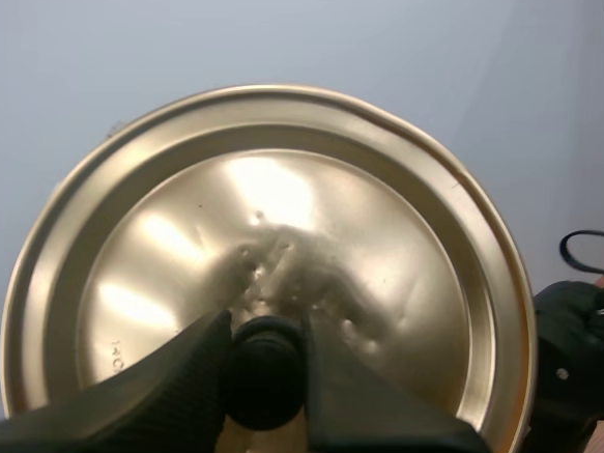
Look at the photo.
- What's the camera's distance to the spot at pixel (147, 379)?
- about 0.078 meters
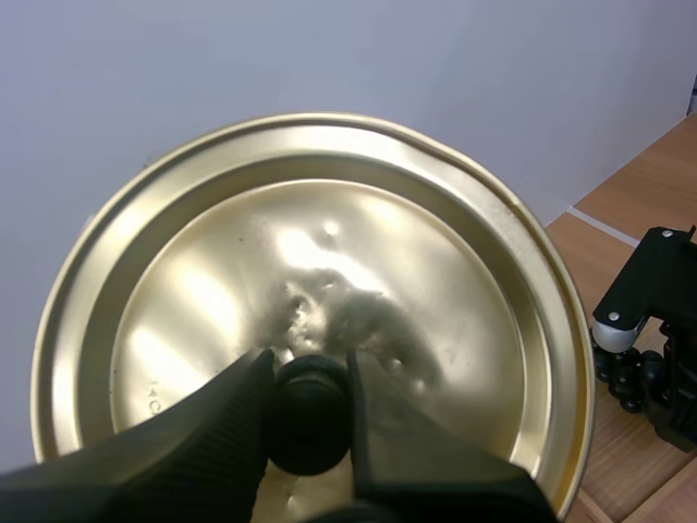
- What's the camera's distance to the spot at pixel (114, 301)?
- about 0.141 meters
